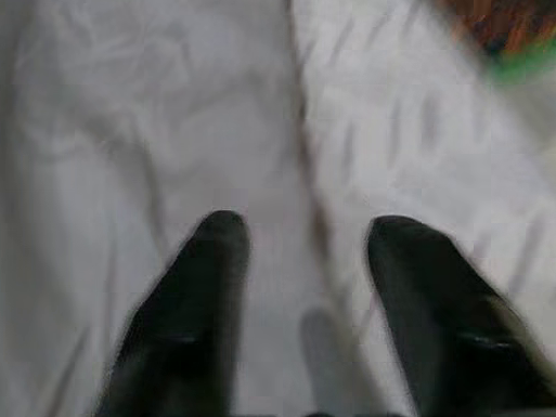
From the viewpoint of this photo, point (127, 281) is 0.184 metres away.
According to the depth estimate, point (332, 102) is 0.209 metres from the camera.
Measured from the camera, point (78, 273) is 0.195 metres away.
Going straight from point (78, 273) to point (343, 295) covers 0.116 metres.
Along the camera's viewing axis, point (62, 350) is 0.178 metres out.
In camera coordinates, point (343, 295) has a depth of 0.167 metres.
